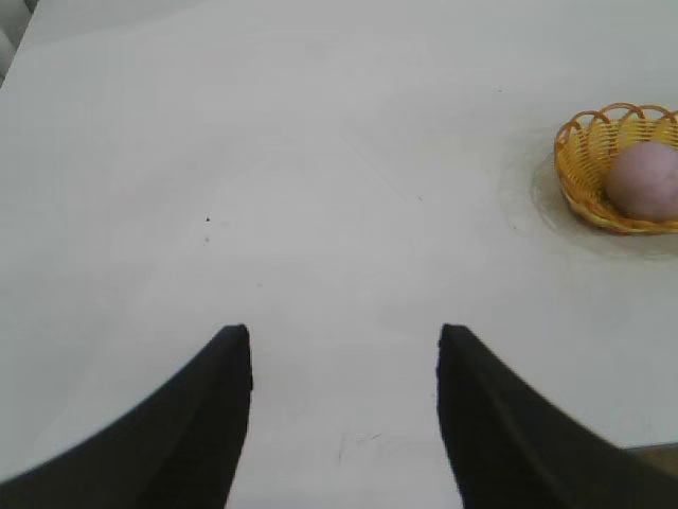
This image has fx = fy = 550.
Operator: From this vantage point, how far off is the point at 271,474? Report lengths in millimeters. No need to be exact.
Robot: 320
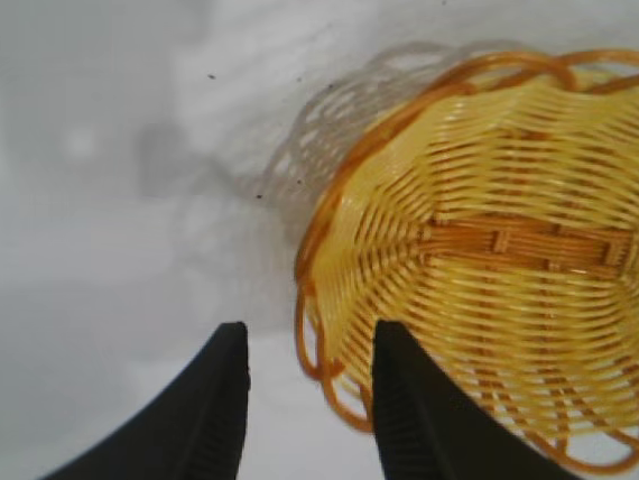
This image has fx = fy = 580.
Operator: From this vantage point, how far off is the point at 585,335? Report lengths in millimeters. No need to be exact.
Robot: 199
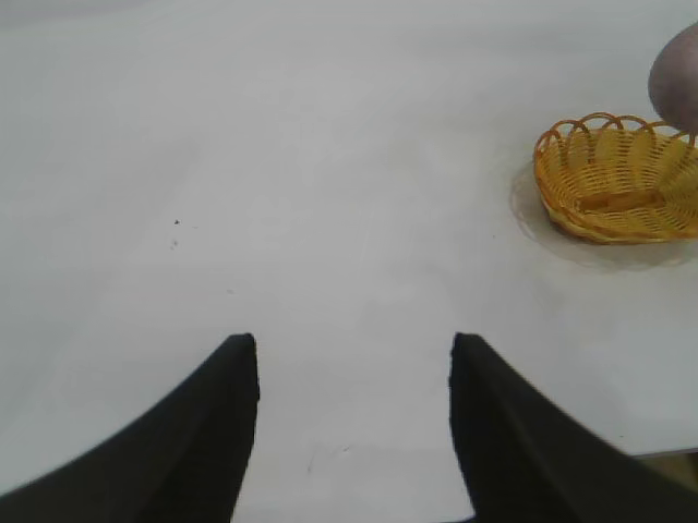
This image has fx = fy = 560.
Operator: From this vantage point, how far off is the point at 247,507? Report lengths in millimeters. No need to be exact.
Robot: 312
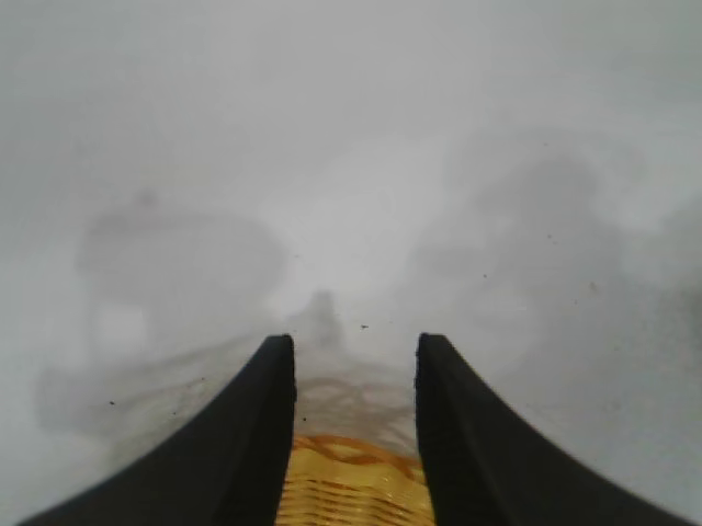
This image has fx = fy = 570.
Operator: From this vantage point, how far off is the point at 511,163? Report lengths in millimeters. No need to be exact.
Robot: 279
